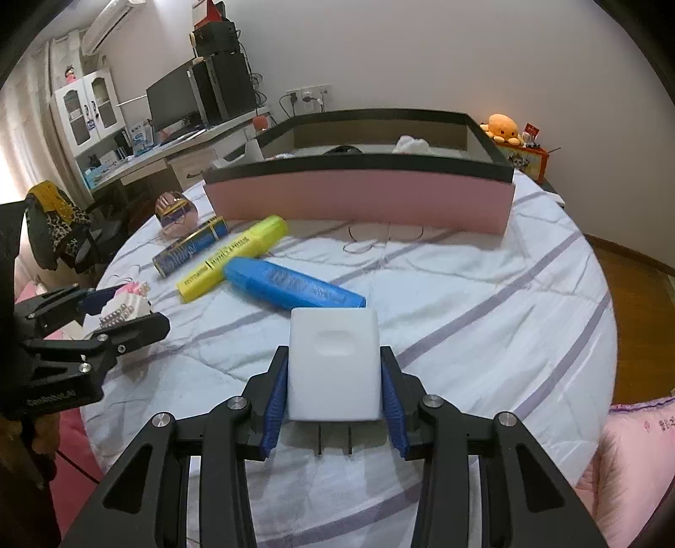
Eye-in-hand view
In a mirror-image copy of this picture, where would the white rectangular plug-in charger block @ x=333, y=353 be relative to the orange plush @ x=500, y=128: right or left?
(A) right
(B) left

A

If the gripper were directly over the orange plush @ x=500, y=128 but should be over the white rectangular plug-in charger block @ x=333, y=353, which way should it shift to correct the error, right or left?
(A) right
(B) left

B

